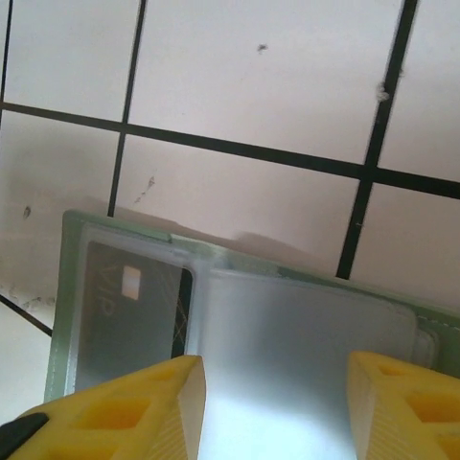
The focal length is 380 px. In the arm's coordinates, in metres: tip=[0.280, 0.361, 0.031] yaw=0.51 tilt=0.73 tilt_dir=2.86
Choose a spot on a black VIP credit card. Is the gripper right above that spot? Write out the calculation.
Black VIP credit card: at (135, 309)
Where the gripper would land: (300, 359)
Error right in the picture ≈ -0.062 m
Error up in the picture ≈ 0.010 m
Picture right, in the arm's axes = (cos(yaw), sin(yaw)) = (cos(0.51), sin(0.51)) = (0.873, 0.488)
Picture up, in the arm's axes = (-sin(yaw), cos(yaw)) = (-0.488, 0.873)
Move = error right × picture right + error up × picture up = -0.062 × (0.873, 0.488) + 0.010 × (-0.488, 0.873) = (-0.059, -0.022) m
Target = tip + move = (0.280, 0.361) + (-0.059, -0.022) = (0.221, 0.339) m
Distance to move = √((-0.059)² + (-0.022)²) = 0.063 m
Lined up (within 0.02 m)? 0.063 ≥ 0.02, so no
